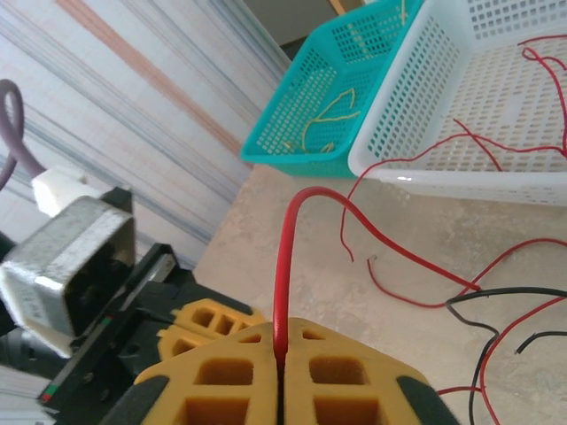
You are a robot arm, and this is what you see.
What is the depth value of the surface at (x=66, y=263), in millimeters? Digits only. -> 121
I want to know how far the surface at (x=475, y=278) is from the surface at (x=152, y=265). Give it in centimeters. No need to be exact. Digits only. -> 34
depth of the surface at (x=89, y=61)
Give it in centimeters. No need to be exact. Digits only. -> 64
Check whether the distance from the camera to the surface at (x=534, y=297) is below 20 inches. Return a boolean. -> true
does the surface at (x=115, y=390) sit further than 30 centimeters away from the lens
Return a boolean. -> false
